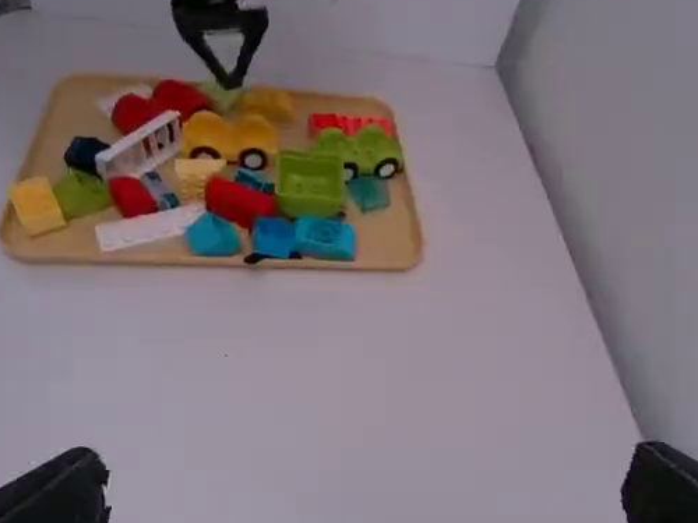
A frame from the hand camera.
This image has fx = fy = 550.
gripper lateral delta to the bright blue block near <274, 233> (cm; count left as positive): +8.3
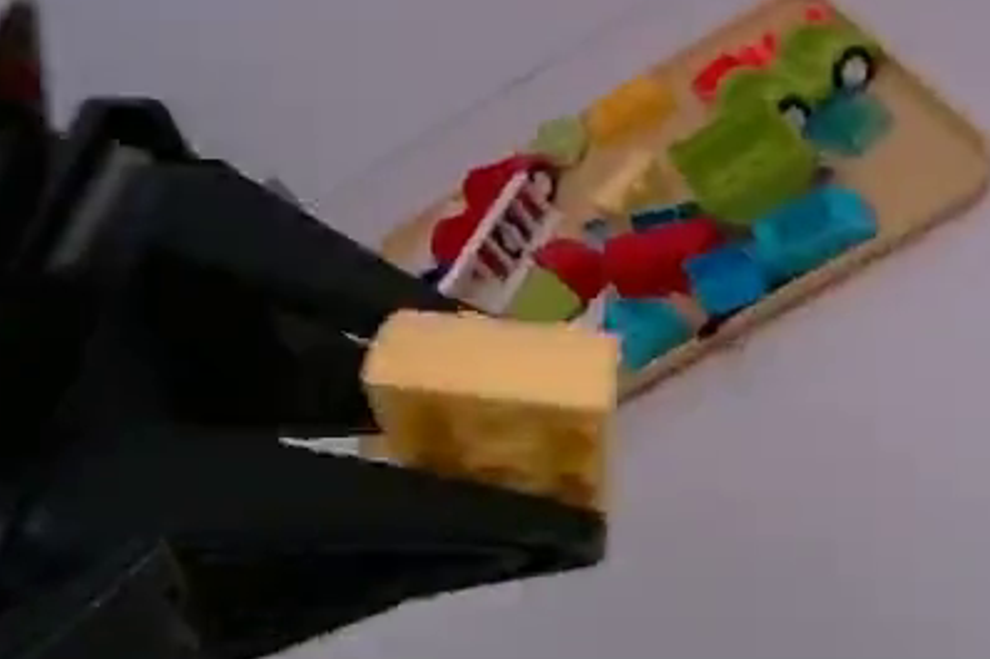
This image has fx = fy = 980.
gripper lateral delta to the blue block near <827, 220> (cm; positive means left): -10.9
